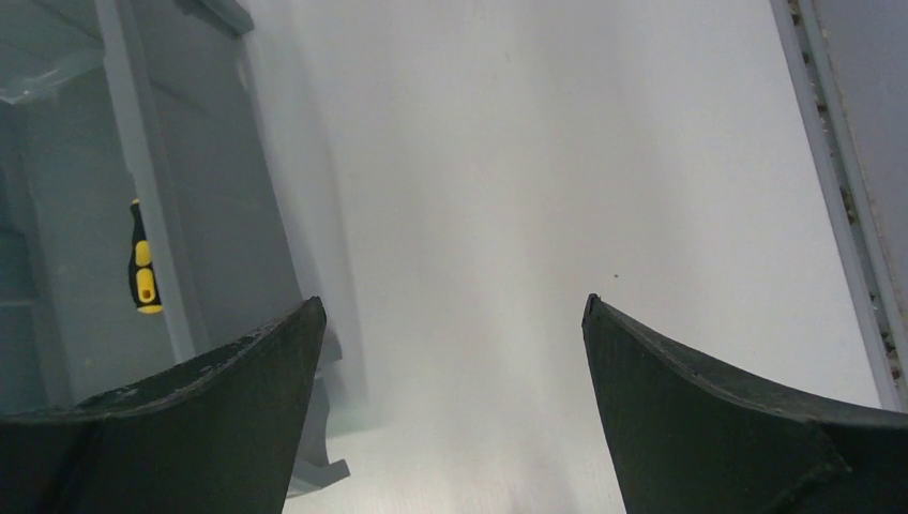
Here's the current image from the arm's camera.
(1) Relative to my fingertips, how far to the side is the screwdriver in cm?
Solution: left by 26.9
(2) From the camera, how far is the screwdriver in cm? Digits only.
Solution: 39.4
